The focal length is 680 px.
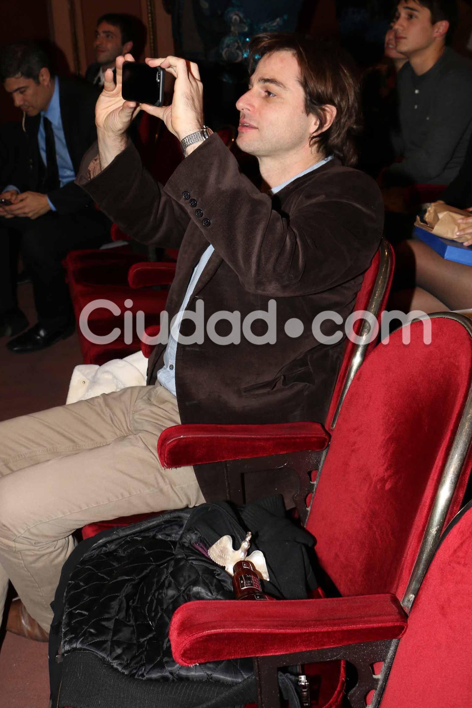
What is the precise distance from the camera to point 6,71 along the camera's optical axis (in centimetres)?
290

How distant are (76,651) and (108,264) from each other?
1.77m

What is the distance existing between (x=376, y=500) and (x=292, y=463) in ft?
0.95

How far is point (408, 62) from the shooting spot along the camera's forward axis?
3031 millimetres

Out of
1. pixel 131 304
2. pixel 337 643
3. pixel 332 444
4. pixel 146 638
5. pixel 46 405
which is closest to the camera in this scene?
pixel 337 643

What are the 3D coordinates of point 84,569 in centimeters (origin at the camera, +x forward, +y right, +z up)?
(119, -26, -37)

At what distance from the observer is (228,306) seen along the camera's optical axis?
1.34 meters

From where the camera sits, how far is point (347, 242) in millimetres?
1214

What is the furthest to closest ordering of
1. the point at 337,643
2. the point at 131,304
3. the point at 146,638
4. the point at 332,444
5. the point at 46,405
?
the point at 46,405 → the point at 131,304 → the point at 332,444 → the point at 146,638 → the point at 337,643

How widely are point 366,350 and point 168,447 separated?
0.41m

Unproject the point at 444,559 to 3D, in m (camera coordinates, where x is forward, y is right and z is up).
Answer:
(0.84, 0.25, -0.25)

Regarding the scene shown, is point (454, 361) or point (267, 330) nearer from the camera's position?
point (454, 361)

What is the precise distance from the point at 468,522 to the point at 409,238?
1.96 metres

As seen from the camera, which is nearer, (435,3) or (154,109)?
(154,109)

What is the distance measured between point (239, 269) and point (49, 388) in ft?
6.12

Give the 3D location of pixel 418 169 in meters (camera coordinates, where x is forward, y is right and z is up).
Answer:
(2.76, 0.75, 0.76)

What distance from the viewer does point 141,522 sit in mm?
1264

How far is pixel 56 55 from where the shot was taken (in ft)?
16.0

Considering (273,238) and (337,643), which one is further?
(273,238)

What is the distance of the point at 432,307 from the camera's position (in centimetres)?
212

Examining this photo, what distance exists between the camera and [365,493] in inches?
42.1

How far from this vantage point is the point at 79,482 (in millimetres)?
1297

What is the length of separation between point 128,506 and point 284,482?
308 mm
